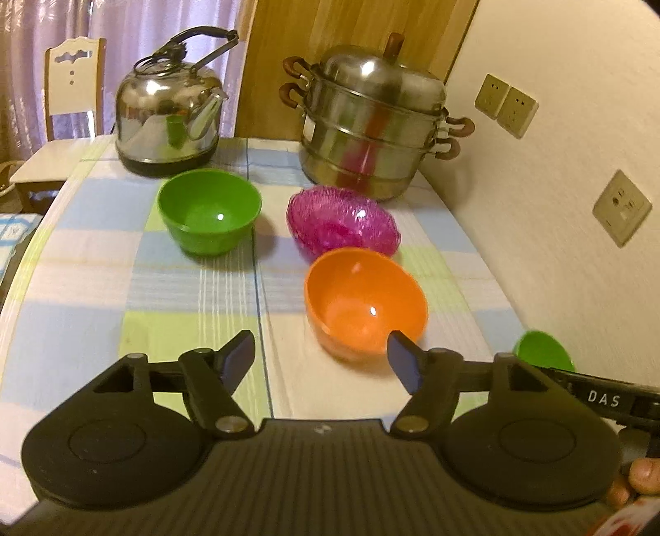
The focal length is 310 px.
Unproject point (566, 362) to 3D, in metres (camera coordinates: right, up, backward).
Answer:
(0.385, -0.161, -0.351)

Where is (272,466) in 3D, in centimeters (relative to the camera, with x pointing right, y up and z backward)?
(-0.9, -3.8, -4.7)

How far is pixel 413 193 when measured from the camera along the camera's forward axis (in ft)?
2.34

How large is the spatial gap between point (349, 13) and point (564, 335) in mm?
781

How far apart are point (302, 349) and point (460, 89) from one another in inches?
28.32

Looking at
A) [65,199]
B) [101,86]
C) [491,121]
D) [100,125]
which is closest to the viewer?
[65,199]

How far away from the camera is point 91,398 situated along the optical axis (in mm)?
56

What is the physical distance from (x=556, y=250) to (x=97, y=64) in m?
1.80

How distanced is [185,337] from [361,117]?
1.426 feet

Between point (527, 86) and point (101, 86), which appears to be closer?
point (527, 86)

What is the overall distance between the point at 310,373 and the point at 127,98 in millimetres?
545

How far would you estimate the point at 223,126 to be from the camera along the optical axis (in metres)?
0.71

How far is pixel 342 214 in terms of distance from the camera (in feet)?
1.78

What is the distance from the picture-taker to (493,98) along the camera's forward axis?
0.54 meters

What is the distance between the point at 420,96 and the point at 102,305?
0.59 m

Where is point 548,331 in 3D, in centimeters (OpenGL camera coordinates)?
(40.9, -12.9, -43.8)

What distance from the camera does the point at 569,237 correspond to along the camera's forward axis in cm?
40.3

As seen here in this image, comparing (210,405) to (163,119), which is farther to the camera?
(163,119)

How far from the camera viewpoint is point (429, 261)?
0.55 m

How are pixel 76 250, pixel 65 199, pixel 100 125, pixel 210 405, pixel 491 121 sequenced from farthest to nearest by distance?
pixel 100 125, pixel 491 121, pixel 65 199, pixel 76 250, pixel 210 405

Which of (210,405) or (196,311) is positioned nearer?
(210,405)

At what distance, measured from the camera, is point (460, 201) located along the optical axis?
2.239ft

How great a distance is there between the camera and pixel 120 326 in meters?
0.32
